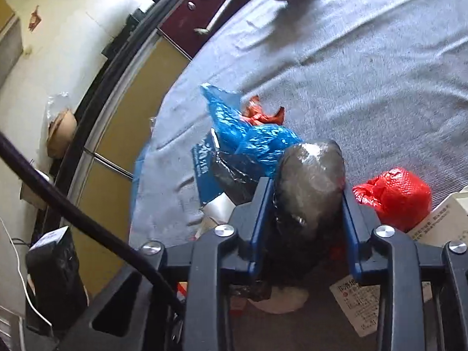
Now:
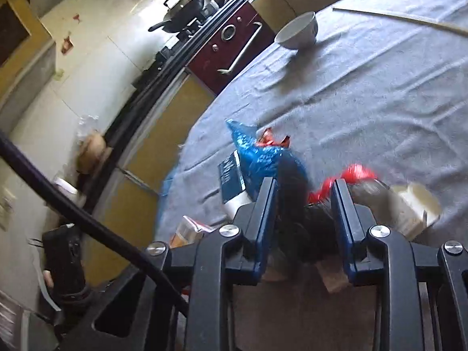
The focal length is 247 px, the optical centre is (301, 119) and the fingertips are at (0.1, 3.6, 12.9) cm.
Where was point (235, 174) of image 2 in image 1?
[214, 162]
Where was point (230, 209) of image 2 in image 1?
[213, 206]
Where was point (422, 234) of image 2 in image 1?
out of view
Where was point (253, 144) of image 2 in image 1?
[237, 120]
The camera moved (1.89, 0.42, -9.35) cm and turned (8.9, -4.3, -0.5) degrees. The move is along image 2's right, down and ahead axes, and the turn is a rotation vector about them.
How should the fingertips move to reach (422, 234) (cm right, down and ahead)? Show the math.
Match in image 1: out of view, so can't triangulate
Depth ≈ 17.8 cm
Right of the camera ≈ 10.5 cm
Down from the camera ≈ 10.0 cm
From the fingertips = (right, down, depth) − fingertips = (10.5, 10.0, 17.8) − (0.1, 3.6, 12.9) = (10.4, 6.4, 4.9) cm
If I closed now, would that point be between the fingertips? no
